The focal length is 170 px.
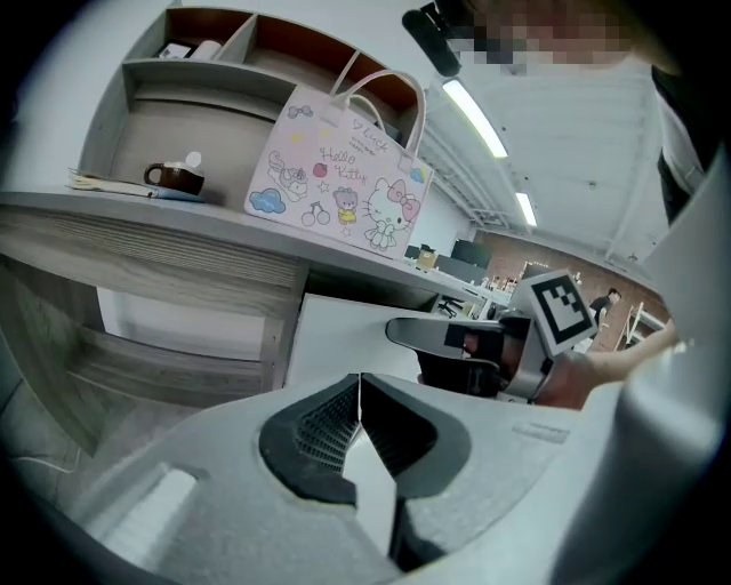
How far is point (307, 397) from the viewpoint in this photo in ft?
0.242

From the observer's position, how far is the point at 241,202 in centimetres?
39.8

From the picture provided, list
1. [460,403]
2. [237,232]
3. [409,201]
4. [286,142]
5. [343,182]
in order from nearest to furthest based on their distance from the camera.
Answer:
[460,403] < [237,232] < [286,142] < [343,182] < [409,201]

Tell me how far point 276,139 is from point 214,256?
23.5cm

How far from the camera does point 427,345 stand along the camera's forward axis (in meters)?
0.134

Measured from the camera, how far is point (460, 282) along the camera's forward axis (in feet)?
7.134

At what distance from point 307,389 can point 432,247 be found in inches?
186.40

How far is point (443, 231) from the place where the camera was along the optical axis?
425.6 centimetres

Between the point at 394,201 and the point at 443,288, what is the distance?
257 mm

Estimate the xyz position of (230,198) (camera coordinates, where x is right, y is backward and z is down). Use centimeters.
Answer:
(-37.2, -37.7, -25.7)

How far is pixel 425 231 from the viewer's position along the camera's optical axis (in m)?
4.013

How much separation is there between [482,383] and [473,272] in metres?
2.415

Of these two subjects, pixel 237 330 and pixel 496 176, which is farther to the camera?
pixel 496 176

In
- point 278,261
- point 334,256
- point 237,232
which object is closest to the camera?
point 237,232

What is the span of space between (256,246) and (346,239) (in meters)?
0.258

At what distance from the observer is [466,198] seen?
3.649m

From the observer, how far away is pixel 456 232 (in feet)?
14.641

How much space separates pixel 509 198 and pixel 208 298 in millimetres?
4622

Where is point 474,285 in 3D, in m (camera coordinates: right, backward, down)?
(1.466, -2.037, -0.065)

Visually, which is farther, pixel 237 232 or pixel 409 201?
pixel 409 201

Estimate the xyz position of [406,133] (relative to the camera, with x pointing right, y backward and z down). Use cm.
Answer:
(13.5, -42.5, -49.7)

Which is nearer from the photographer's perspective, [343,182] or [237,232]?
[237,232]

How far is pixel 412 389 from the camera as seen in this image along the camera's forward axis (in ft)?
0.266
